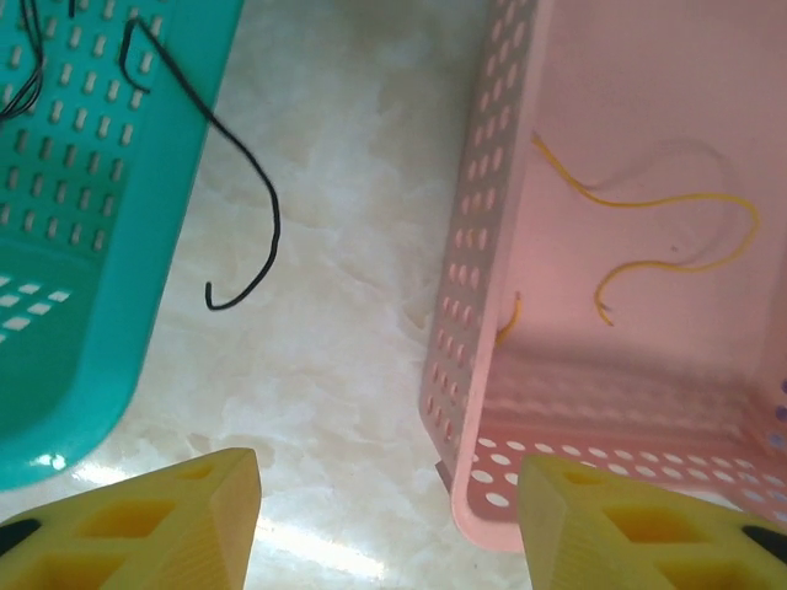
Q: Seen through the front of a slide of this image, which side holds the teal basket @ (100, 165), left or right?
A: left
Q: Compared with the right side of the image, does the left side show more or less of the teal basket @ (100, 165)?
A: more
